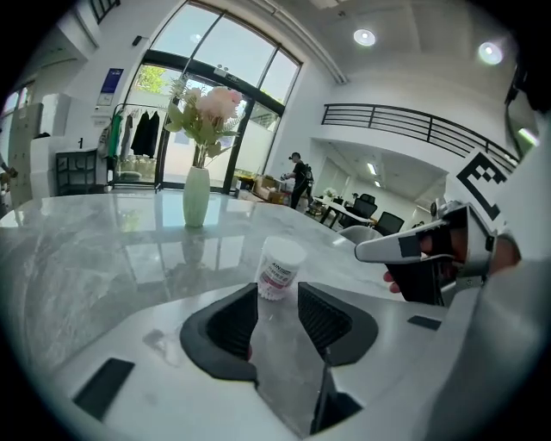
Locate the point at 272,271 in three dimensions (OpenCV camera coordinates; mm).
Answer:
(-7, 60, 144)

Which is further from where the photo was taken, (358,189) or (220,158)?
(358,189)

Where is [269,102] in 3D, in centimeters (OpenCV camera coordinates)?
(-23.5, -289.7, 257.3)

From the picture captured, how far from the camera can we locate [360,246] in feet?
0.482

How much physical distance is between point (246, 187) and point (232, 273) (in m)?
3.091

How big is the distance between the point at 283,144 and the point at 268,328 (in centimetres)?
373.9

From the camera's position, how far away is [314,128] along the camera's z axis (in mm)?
3512

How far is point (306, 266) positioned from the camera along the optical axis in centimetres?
26.2

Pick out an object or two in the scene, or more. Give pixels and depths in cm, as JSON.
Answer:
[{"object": "container", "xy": [281, 267], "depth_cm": 14.0}, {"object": "vase", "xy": [196, 196], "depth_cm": 23.1}]

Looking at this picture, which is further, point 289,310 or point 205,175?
point 205,175

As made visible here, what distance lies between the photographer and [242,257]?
0.225m

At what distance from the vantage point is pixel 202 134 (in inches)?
7.60

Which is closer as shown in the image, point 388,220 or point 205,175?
point 205,175

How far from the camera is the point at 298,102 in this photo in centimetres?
275.7

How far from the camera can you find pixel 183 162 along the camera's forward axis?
2.156 metres

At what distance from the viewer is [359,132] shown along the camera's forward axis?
2.620m

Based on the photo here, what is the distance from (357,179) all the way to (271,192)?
5.877 metres

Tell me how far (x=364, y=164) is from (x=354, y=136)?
2.247 metres
